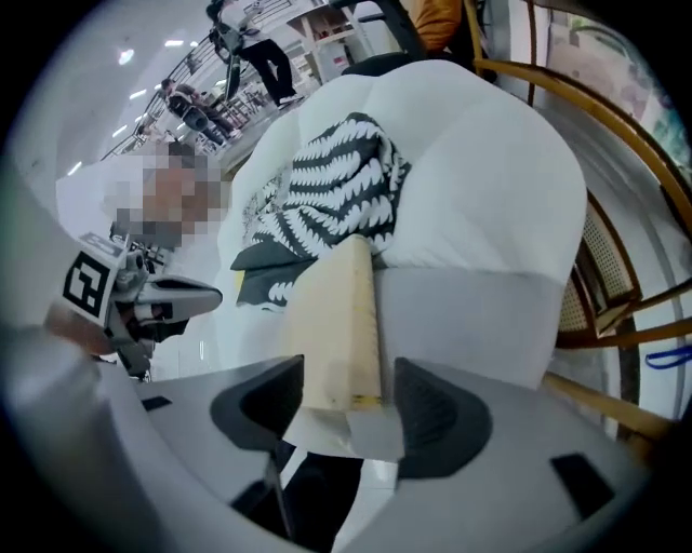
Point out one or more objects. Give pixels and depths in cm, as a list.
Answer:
- sofa [476, 174]: 14.0 cm

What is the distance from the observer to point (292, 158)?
39.6 centimetres

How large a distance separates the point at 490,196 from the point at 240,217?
2.173 feet

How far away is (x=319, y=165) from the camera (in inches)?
13.60

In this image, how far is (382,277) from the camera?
218 mm

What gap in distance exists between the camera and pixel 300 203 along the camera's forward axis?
1.298 feet

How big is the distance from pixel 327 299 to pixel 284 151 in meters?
0.493

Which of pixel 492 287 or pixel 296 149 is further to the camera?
pixel 296 149

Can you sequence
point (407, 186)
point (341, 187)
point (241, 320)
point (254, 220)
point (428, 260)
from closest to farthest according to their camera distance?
point (428, 260)
point (407, 186)
point (341, 187)
point (241, 320)
point (254, 220)

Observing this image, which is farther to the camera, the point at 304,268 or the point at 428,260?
the point at 304,268

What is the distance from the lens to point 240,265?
1.270 ft

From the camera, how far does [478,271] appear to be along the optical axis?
140 mm

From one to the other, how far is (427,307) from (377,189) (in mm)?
183

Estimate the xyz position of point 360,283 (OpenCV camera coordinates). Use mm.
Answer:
(12, 6, 183)

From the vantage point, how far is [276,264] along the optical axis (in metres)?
0.377

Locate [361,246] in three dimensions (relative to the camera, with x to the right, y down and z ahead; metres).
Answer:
(0.017, -0.045, 0.227)

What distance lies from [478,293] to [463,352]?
59mm

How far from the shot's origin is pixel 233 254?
499 millimetres
